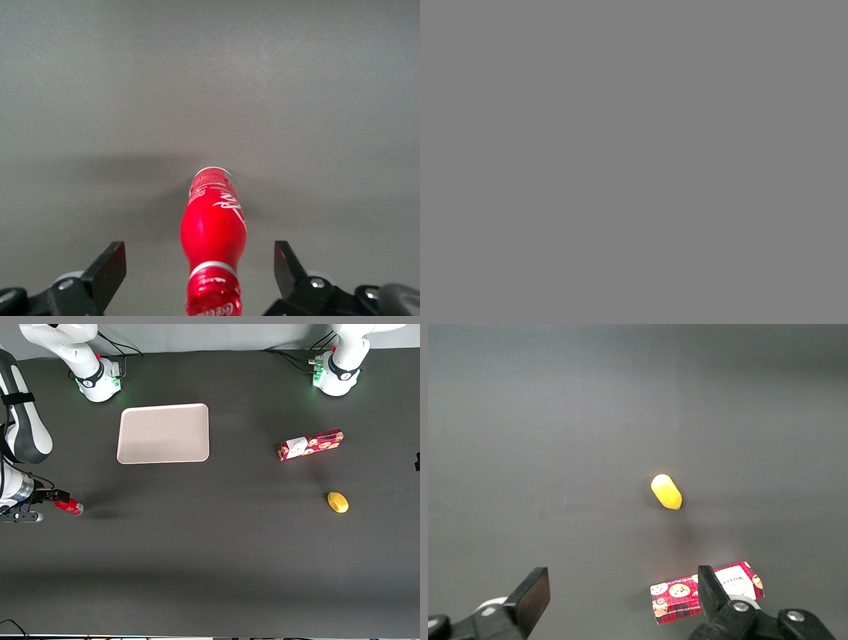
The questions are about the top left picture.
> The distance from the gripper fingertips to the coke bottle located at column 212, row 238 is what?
1.4cm.
